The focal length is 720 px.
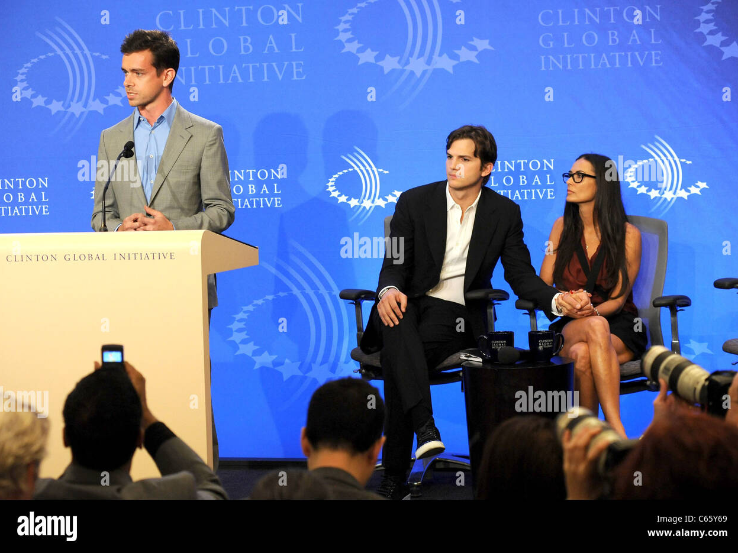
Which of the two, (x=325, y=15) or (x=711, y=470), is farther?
(x=325, y=15)

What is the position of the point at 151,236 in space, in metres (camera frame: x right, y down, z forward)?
(-0.66, -0.12, 2.19)

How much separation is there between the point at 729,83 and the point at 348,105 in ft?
6.89

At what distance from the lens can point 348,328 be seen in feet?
14.0

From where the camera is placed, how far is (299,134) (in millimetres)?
4299

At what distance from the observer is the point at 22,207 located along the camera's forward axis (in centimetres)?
459

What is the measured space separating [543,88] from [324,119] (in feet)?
4.18

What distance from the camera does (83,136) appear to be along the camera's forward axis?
178 inches

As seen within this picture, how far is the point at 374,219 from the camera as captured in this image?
425cm

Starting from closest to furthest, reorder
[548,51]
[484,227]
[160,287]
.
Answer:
[160,287] → [484,227] → [548,51]

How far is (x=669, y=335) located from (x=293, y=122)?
8.09ft

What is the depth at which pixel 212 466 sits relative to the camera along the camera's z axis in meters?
2.30

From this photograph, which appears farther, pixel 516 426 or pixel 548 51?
pixel 548 51

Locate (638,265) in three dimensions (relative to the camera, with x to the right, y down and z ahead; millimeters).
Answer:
(1270, -50, 3395)

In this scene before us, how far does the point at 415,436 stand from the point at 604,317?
1576 mm

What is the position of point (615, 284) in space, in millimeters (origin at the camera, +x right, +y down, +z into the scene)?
(1138, 35, 3327)

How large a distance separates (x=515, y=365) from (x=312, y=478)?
5.53 ft

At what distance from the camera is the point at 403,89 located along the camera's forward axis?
13.8 feet

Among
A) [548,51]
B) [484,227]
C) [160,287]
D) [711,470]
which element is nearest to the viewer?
[711,470]

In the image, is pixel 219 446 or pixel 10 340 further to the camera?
pixel 219 446

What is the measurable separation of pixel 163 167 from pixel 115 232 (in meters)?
0.88

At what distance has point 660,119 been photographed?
3960 mm

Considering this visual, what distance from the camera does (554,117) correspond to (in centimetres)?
407
